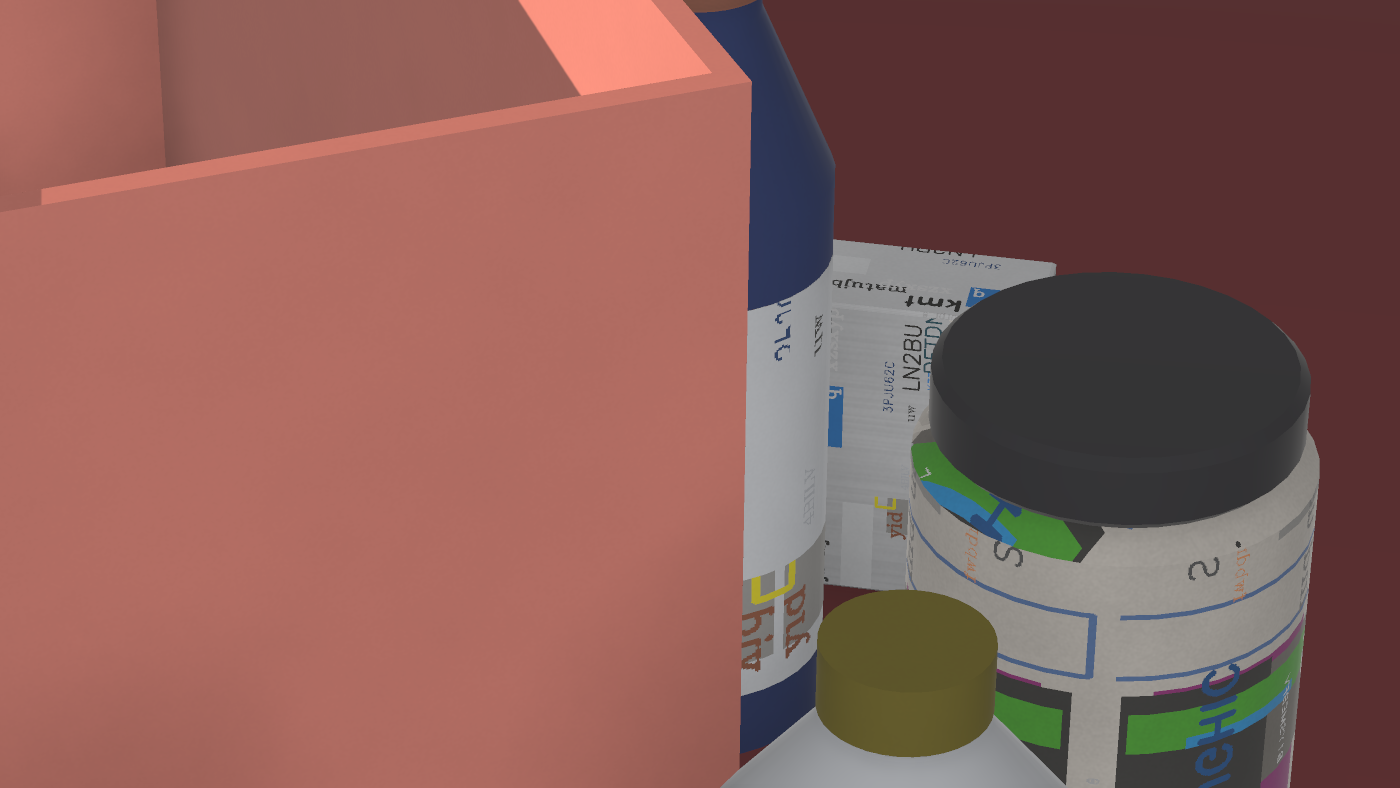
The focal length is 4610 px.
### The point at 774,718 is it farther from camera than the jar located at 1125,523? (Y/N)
Y

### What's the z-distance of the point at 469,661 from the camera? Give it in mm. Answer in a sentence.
I'd say 796 mm.

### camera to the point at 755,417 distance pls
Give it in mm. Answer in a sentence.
It's roughly 928 mm from the lens.

